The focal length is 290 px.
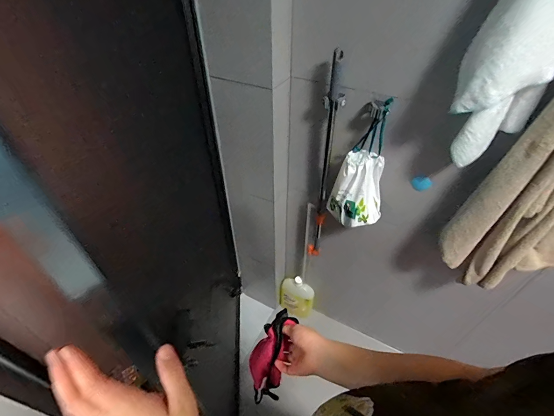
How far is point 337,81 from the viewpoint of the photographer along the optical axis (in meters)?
0.748

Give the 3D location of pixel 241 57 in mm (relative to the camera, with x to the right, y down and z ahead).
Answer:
(-92, -392, 769)

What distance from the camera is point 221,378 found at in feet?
4.409

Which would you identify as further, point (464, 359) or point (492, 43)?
point (464, 359)

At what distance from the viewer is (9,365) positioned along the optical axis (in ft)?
1.950

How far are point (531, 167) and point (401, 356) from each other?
0.448 m

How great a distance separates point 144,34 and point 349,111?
0.566m

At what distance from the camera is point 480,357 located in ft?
4.077

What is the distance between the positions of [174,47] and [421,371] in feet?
2.899

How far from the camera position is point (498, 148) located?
0.657 m

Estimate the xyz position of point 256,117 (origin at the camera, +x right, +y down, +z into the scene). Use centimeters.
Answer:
(-6.1, -26.8, 86.8)

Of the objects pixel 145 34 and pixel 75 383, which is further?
pixel 145 34

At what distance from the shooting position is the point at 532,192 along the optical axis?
0.612m

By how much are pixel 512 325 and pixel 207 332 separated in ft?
4.031

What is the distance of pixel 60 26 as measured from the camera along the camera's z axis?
70.4cm

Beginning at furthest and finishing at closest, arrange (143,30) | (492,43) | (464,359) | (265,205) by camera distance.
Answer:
(464,359)
(265,205)
(143,30)
(492,43)

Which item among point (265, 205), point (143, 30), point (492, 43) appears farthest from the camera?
point (265, 205)

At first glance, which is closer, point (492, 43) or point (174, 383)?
point (174, 383)

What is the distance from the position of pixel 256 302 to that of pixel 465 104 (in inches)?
52.21

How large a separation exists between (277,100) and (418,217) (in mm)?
646

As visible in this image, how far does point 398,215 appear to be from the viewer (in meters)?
1.063

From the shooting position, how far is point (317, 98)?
0.819 meters

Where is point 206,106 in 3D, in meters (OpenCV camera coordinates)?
(-0.212, -0.305, 0.888)
